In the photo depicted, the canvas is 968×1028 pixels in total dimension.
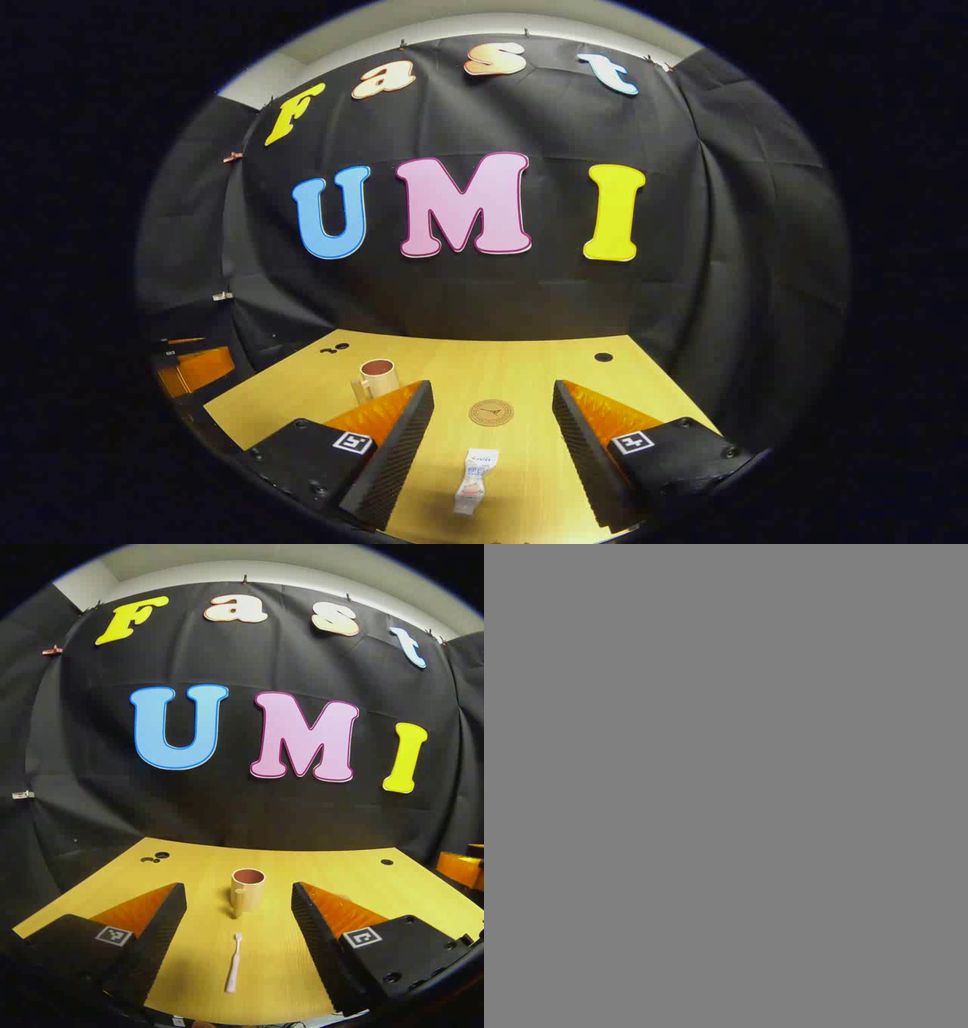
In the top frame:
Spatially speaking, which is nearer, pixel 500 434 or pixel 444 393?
pixel 500 434

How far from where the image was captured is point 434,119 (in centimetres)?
54.8

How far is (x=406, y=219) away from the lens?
64.3 cm

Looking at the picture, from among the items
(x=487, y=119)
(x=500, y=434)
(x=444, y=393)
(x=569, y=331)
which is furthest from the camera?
(x=569, y=331)

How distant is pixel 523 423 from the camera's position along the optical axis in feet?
1.21

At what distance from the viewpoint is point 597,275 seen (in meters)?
0.64

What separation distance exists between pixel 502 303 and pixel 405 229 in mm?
369

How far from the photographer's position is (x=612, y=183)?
1.803ft

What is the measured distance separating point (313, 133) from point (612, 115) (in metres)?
0.99

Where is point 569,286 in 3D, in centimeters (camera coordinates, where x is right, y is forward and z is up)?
(23.8, 65.9, -2.3)

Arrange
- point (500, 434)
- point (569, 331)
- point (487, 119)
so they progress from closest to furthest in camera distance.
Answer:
point (500, 434)
point (487, 119)
point (569, 331)

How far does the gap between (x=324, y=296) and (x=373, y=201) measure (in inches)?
17.65

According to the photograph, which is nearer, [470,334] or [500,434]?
[500,434]

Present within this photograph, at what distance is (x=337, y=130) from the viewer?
551 millimetres

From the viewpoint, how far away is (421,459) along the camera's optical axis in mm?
278

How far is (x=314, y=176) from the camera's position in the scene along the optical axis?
1.978 ft

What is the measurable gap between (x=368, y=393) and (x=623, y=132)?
0.98m

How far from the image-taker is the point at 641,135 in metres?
0.49

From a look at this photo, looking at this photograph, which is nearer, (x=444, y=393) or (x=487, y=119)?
(x=444, y=393)

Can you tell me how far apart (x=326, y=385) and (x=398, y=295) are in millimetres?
391

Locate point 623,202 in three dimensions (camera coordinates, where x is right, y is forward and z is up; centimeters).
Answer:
(37.9, 55.9, 23.3)

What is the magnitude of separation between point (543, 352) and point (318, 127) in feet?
3.79

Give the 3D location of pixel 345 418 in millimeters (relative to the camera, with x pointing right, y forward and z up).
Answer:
(-70, 87, -80)
